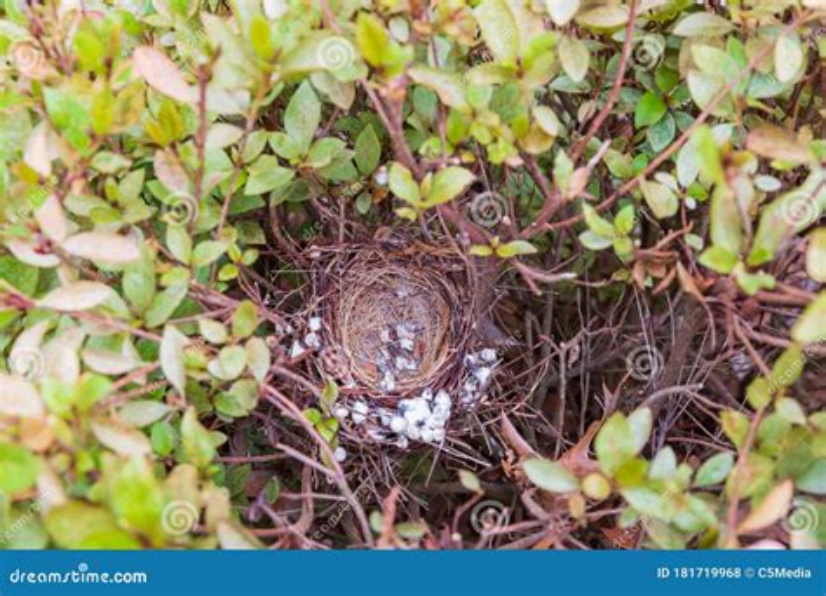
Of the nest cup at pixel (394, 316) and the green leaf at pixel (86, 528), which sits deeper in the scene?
nest cup
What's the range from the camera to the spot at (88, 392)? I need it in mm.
628
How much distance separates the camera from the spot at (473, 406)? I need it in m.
0.77
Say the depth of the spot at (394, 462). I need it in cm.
78
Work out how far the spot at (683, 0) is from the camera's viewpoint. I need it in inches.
29
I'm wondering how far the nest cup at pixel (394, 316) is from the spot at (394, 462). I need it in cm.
10
